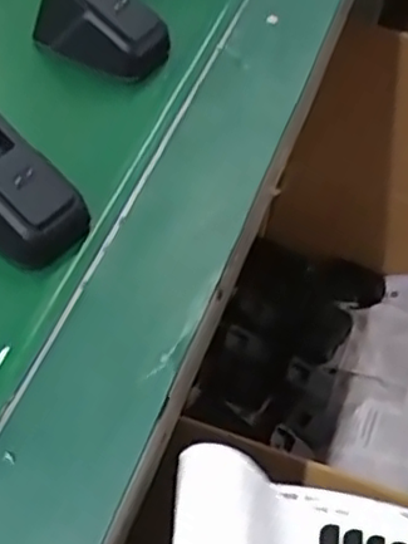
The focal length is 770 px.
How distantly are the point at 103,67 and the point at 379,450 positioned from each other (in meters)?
0.497

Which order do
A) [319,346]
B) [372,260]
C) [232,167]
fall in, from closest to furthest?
[232,167] < [319,346] < [372,260]

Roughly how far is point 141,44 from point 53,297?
162 mm

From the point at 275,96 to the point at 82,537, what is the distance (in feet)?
0.873

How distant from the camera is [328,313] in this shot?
0.890m

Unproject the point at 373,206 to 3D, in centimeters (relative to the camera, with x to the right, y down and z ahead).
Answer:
(18.9, -7.1, 88.9)

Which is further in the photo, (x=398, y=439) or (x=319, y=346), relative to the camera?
(x=319, y=346)

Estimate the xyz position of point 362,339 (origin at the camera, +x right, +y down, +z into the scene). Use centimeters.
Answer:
(18.1, 7.9, 89.2)

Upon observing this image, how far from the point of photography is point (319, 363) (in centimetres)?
82.9

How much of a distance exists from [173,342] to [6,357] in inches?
2.65

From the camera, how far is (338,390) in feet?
2.771

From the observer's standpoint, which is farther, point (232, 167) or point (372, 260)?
point (372, 260)

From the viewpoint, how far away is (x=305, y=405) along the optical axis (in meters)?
0.783

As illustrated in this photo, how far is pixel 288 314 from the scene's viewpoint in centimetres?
87.9

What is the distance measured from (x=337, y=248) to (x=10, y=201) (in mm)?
663

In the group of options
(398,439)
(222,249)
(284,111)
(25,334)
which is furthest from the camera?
(398,439)

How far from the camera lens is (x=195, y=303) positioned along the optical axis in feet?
1.056

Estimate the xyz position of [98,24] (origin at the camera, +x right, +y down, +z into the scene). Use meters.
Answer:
(-0.055, -0.127, 0.412)

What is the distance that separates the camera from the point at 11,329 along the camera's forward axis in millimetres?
312

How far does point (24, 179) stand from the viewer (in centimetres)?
32.7

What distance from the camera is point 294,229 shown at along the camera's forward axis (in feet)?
3.083

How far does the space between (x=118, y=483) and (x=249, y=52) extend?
10.55 inches

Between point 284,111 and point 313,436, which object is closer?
point 284,111
